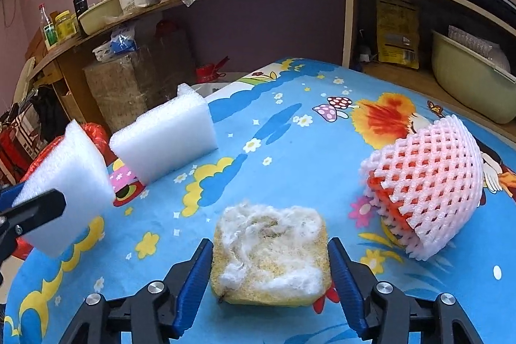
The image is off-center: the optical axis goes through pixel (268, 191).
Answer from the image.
Give the position of the yellow sponge in the camera frame (x right, y down, z forward), in cm.
(-0.1, 3.6, 10.9)
